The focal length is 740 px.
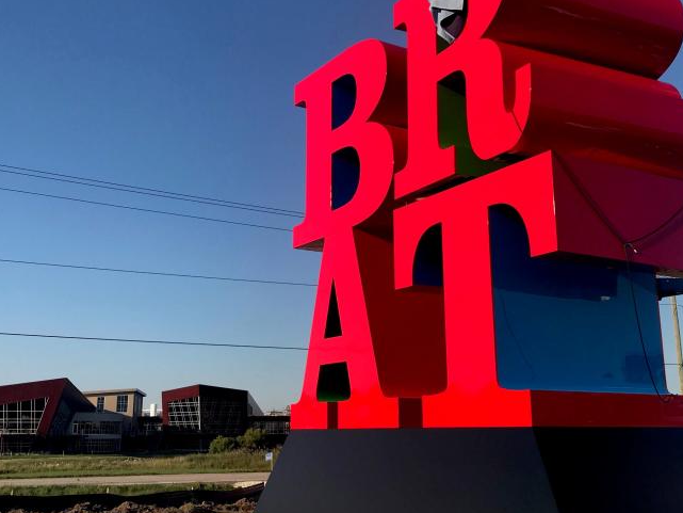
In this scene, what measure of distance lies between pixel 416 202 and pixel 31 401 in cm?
7221

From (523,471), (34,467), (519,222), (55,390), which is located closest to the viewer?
(523,471)

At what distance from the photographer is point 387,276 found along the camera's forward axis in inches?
642

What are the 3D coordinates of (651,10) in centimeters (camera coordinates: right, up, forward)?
(597, 474, 1413)

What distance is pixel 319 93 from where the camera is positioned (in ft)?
61.0

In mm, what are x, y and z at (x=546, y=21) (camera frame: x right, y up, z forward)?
(3751, 4297, 13438)

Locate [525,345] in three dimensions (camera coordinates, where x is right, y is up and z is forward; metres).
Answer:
(3.17, -1.52, 12.70)

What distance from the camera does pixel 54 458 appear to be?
6336cm

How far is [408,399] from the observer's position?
14235 millimetres

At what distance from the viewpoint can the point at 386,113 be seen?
16.7 meters

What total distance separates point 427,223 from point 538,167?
9.30 ft

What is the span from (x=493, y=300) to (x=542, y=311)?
1.00m

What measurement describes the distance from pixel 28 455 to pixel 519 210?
68.7 metres

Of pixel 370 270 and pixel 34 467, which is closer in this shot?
pixel 370 270

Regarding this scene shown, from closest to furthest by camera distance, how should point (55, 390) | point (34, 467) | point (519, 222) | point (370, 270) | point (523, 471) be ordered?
point (523, 471) → point (519, 222) → point (370, 270) → point (34, 467) → point (55, 390)

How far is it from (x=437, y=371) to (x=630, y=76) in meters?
7.22

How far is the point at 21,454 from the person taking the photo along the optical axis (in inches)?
2830

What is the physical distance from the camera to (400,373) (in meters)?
15.4

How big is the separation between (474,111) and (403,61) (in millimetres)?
3938

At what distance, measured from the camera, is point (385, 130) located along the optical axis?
627 inches

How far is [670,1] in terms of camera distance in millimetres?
14384

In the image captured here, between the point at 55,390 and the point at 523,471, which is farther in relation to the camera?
the point at 55,390

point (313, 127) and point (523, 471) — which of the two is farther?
point (313, 127)
